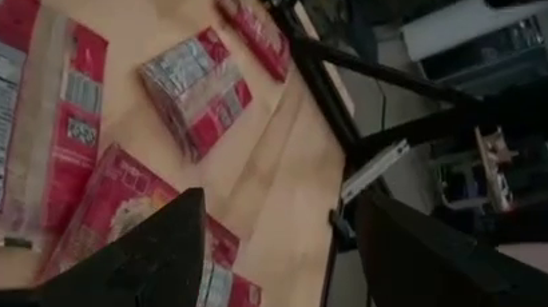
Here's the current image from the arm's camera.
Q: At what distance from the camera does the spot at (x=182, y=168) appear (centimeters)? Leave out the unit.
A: 39.3
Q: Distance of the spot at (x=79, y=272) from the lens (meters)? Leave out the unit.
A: 0.063
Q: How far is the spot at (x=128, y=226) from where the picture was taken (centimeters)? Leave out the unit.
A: 29.0
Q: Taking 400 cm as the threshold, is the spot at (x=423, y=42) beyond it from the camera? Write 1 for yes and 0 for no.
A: 1
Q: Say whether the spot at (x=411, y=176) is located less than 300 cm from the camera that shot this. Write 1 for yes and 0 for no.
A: 0
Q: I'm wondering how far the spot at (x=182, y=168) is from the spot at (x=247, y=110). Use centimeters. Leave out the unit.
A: 16.5
